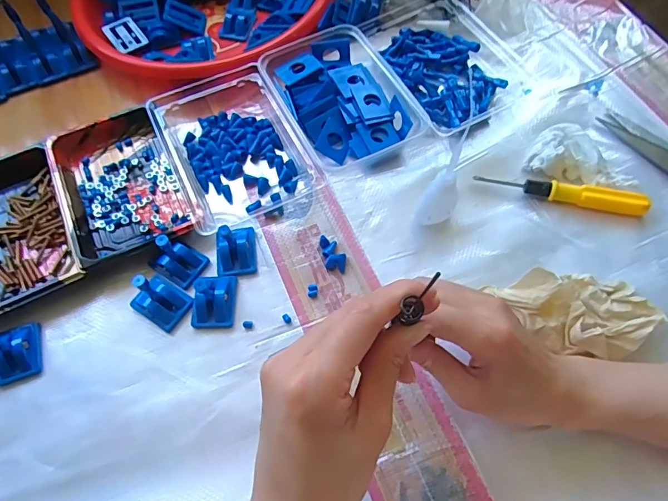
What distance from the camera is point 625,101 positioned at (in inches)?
17.91

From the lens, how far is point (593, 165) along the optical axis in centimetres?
39.4

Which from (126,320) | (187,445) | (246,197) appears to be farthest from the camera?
(246,197)

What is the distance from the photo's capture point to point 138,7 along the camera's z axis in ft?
1.727

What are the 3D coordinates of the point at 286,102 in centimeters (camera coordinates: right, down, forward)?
(-4.7, -14.6, 43.9)

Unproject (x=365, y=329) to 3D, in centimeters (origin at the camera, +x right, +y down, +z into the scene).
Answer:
(1.4, 3.6, 20.4)

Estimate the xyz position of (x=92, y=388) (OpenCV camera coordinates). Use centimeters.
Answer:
(-18.9, 10.8, 34.9)

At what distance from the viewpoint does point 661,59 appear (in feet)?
1.540

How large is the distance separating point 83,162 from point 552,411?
46.5 centimetres

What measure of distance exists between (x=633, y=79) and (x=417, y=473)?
1.472 feet

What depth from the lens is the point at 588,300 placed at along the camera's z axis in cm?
34.4

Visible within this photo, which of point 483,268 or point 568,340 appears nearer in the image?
point 568,340

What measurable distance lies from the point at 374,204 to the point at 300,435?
258 mm

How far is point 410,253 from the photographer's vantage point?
0.386 metres

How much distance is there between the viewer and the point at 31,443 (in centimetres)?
33.3

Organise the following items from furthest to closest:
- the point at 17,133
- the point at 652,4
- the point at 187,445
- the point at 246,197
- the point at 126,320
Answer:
the point at 652,4 → the point at 17,133 → the point at 246,197 → the point at 126,320 → the point at 187,445

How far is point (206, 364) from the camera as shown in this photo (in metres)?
0.351

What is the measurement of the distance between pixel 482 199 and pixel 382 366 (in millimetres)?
240

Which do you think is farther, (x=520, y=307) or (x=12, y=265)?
(x=12, y=265)

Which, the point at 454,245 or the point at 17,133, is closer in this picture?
the point at 454,245

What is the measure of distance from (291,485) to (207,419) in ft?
0.496

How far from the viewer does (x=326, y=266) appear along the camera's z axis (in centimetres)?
38.4

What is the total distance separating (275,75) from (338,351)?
0.344 m
